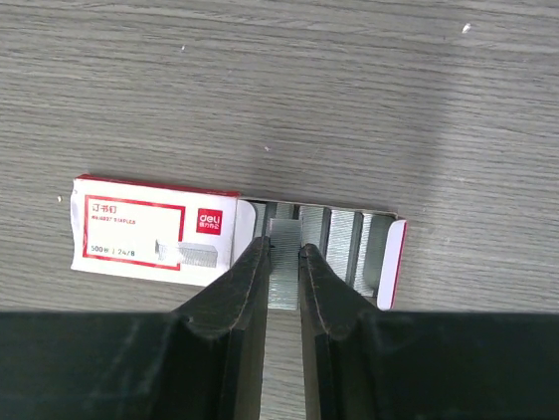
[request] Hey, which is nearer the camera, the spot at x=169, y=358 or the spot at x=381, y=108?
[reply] the spot at x=169, y=358
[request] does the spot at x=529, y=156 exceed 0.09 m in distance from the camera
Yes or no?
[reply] yes
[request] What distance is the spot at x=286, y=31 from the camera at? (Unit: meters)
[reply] 0.15 m
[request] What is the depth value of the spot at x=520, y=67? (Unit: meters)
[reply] 0.15 m
